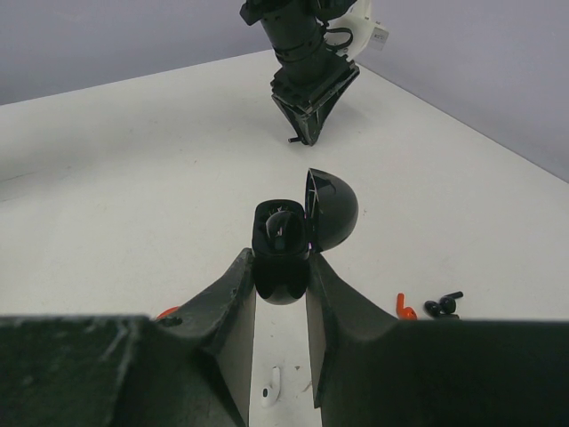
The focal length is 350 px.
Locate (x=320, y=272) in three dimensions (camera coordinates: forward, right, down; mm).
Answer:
(115, 11, 19)

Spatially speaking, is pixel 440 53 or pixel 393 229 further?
pixel 440 53

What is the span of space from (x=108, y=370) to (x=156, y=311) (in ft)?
1.033

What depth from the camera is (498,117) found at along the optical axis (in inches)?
22.00

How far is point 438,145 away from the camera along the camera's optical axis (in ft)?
1.745

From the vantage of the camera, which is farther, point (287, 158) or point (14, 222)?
point (287, 158)

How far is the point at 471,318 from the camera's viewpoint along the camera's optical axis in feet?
1.083

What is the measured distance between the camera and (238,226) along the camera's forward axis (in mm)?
396

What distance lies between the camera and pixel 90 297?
32.5 cm

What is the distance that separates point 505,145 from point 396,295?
0.389m

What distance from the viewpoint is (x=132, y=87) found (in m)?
0.611

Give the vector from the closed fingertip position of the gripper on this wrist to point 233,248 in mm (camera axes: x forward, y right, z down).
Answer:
(225, -55, 18)

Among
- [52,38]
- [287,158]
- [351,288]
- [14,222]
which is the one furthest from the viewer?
[52,38]

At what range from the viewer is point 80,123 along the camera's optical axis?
0.525 m

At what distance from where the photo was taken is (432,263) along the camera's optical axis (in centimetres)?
37.3

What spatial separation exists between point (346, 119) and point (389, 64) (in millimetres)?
224

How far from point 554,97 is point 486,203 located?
196 mm

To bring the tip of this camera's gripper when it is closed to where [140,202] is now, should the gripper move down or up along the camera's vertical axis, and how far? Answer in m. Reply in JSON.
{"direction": "up", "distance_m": 0.034}

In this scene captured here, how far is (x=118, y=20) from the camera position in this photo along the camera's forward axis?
0.635 m

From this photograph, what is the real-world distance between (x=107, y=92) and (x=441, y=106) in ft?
1.966

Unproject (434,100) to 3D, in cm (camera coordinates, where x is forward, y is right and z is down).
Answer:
(64.3, 27.7, -21.7)

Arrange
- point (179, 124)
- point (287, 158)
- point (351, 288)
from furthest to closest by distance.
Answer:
point (179, 124)
point (287, 158)
point (351, 288)

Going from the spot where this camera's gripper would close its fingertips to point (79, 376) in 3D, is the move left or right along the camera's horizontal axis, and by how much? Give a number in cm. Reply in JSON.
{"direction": "left", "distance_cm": 1.7}

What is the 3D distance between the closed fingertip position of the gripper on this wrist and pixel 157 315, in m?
0.217

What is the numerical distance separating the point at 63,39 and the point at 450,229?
0.704 m

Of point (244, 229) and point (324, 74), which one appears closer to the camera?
point (244, 229)

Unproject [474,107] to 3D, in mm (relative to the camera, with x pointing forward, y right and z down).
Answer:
(585, 322, -186)
